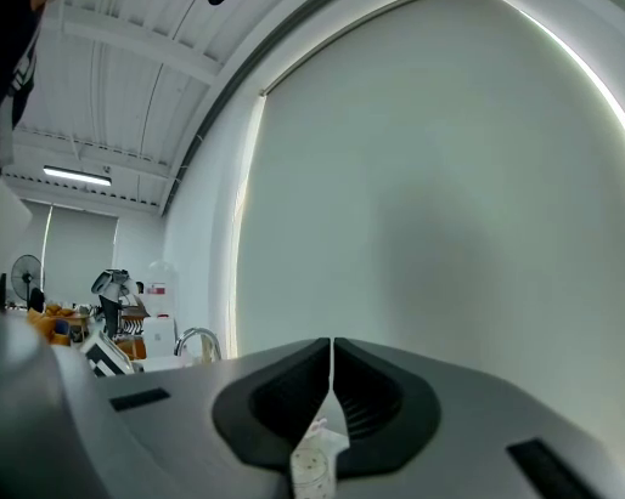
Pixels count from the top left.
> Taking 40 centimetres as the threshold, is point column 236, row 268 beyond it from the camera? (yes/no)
Yes.
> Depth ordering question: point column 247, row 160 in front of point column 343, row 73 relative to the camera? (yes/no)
No.
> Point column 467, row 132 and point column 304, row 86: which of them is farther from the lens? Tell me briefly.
That's point column 304, row 86.
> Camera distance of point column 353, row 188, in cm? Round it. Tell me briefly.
The camera is 56 centimetres from point column 353, row 188.
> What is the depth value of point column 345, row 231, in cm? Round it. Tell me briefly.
Point column 345, row 231 sits about 57 centimetres away.
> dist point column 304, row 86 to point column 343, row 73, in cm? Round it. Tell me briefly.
The distance is about 29 centimetres.
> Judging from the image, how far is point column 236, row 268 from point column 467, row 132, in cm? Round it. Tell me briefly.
Looks like 109 centimetres.
